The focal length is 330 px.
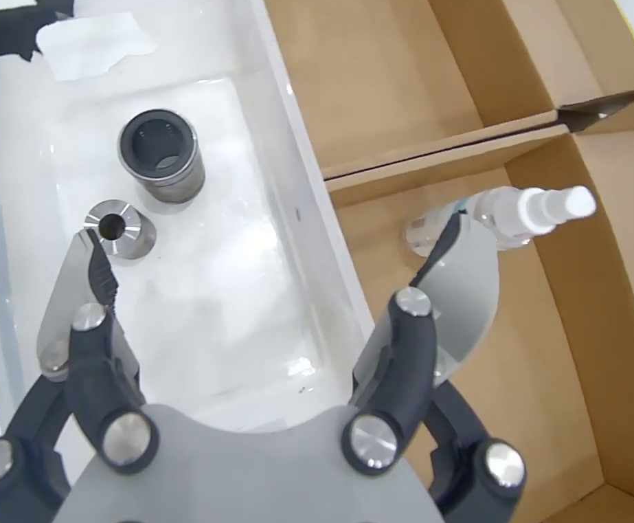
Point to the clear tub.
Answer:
[288, 91]

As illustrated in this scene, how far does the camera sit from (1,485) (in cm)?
6.0

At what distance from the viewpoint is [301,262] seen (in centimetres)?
27.1

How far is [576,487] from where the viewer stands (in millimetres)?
324

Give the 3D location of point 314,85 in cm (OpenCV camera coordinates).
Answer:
(-0.1, -16.1, 28.6)

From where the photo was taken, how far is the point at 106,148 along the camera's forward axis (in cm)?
24.4

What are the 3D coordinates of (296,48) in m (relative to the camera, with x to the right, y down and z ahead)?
(-0.018, -0.199, 0.284)

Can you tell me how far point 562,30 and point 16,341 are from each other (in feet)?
1.867

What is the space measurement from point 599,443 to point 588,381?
0.060 meters

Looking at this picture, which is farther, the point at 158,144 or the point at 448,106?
the point at 448,106

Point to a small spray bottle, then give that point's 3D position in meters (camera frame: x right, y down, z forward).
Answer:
(531, 207), at (0.115, -0.029, 0.186)

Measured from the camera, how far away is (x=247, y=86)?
0.254 metres

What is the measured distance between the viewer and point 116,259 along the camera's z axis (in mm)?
245

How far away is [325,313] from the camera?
0.809 ft

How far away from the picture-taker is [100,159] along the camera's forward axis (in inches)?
9.56

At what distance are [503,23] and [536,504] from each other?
16.20 inches

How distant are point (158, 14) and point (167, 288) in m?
0.200

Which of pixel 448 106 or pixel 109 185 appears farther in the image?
pixel 448 106

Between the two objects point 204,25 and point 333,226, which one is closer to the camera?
point 333,226
